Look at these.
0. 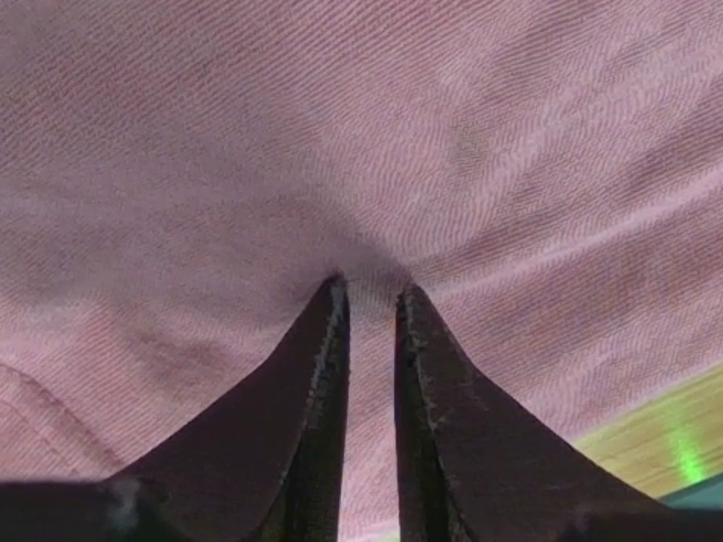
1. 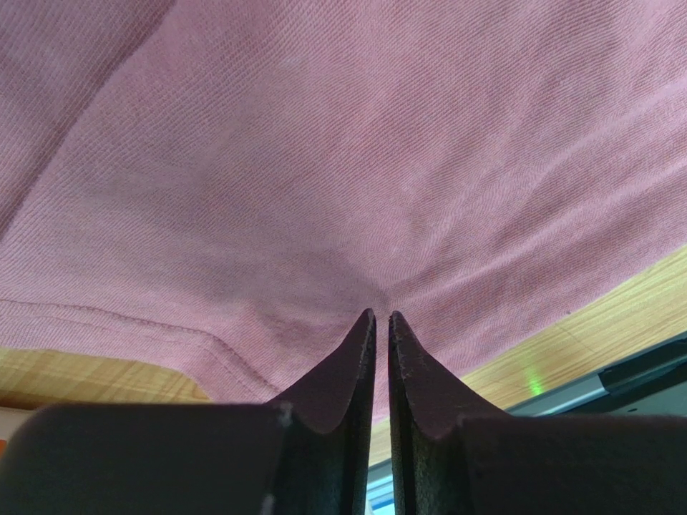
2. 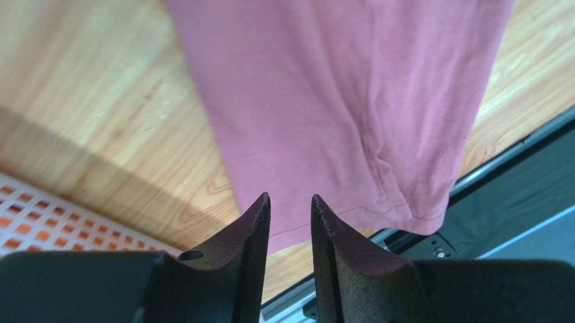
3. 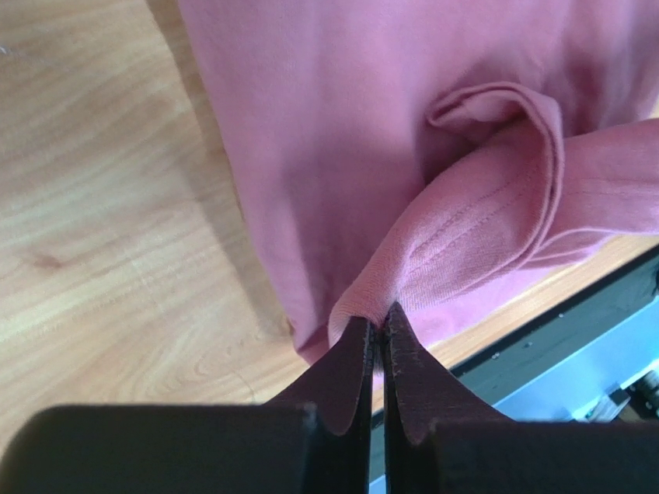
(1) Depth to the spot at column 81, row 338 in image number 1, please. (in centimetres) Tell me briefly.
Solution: About 13.4 centimetres from the camera.
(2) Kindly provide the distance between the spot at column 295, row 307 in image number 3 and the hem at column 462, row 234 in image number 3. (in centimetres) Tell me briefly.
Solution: Best guess: 8.4 centimetres.
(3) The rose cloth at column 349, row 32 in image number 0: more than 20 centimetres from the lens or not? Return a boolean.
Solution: False
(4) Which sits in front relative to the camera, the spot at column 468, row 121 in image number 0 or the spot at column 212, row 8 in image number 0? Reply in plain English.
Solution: Should be the spot at column 212, row 8 in image number 0.
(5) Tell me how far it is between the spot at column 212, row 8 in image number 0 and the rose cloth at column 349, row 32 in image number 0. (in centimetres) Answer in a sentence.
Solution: It's about 1.5 centimetres.
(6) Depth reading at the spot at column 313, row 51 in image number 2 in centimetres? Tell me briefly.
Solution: Maybe 19.0 centimetres.
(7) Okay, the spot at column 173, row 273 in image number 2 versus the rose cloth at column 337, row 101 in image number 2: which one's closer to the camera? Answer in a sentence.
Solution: The spot at column 173, row 273 in image number 2 is nearer.
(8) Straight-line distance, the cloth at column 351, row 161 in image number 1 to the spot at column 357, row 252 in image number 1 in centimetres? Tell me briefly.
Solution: Approximately 3.3 centimetres.
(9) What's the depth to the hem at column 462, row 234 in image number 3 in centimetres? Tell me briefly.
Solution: Approximately 16.0 centimetres.
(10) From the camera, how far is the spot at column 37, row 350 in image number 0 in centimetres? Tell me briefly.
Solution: About 14.7 centimetres from the camera.
